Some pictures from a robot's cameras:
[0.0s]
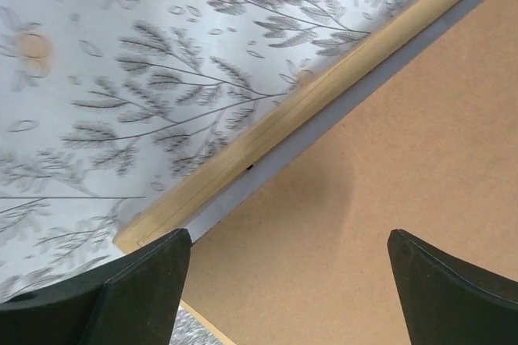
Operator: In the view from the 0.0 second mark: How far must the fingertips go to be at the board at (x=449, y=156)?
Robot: ~138 millimetres
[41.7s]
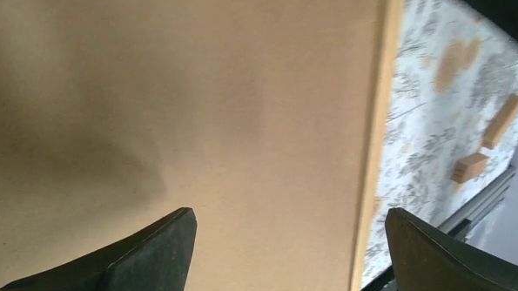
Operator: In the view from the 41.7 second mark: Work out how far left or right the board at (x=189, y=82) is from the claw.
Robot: left by 41 millimetres
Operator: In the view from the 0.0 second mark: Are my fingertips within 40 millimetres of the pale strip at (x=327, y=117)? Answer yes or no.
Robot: no
